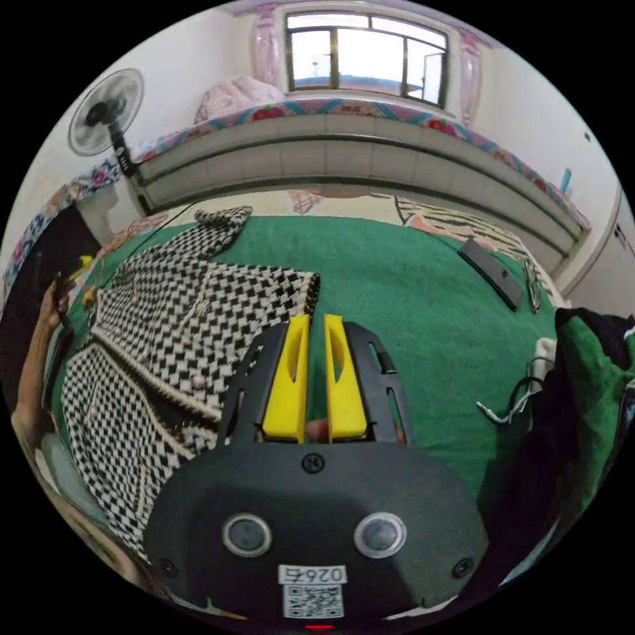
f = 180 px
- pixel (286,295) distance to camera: 26.3 cm
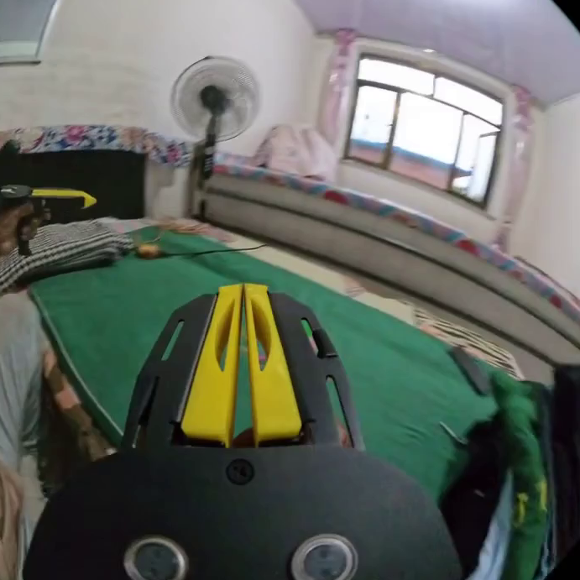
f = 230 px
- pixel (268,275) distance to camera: 89.0 cm
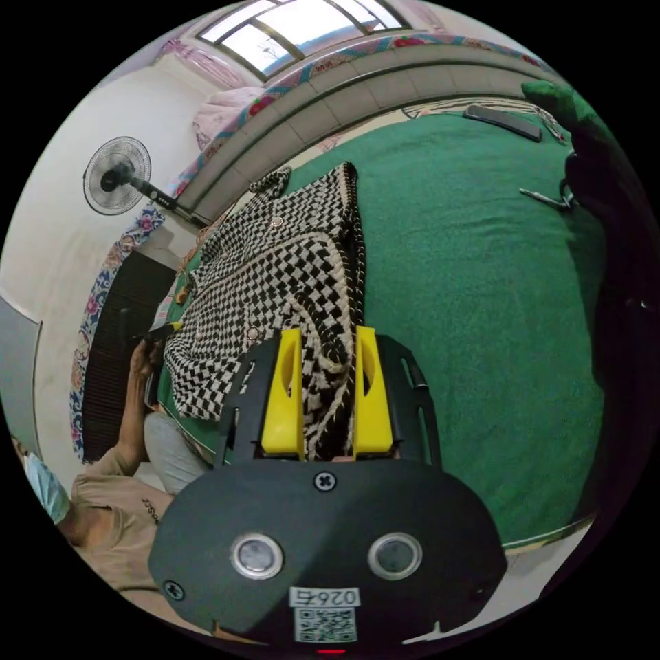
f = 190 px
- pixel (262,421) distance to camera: 6.8 cm
